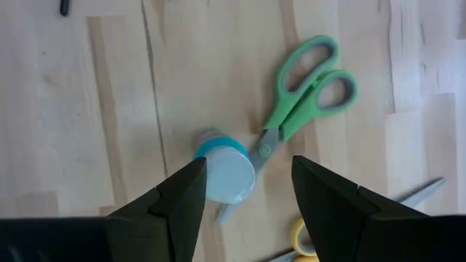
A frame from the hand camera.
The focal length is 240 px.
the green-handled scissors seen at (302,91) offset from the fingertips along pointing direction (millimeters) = 113
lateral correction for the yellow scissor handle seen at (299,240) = right
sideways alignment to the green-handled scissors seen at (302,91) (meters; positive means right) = +0.05
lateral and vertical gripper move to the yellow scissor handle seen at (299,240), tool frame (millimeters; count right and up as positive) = (+53, -118)
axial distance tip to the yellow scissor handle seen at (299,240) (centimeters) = 8
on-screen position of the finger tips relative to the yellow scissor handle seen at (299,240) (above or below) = above
